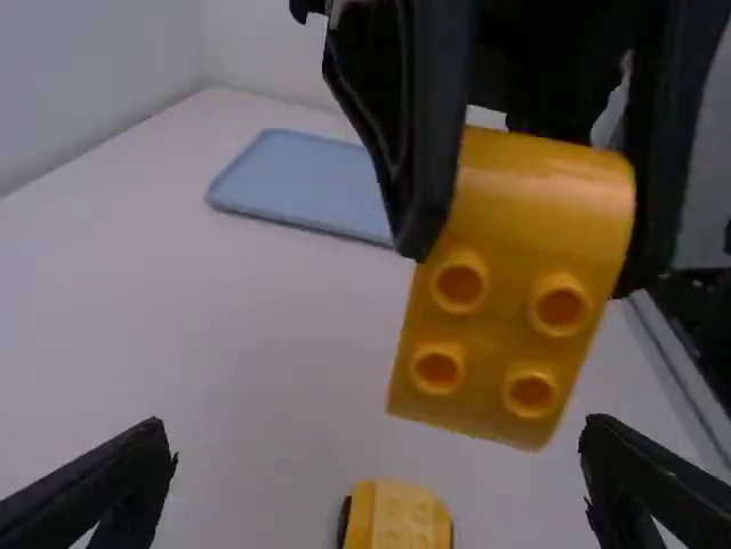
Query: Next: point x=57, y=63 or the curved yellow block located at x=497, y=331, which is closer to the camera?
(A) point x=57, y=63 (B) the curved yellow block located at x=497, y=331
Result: (B) the curved yellow block located at x=497, y=331
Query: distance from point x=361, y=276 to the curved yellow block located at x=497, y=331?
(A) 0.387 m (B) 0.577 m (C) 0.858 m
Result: (A) 0.387 m
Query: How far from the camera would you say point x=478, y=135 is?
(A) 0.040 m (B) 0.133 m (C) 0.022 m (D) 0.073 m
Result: (D) 0.073 m
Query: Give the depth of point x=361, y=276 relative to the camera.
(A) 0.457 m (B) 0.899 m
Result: (A) 0.457 m
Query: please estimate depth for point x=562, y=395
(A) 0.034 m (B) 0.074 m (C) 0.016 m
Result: (B) 0.074 m
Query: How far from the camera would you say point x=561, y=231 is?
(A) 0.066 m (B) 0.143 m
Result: (A) 0.066 m
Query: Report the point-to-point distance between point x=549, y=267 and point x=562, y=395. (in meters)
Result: 0.023 m
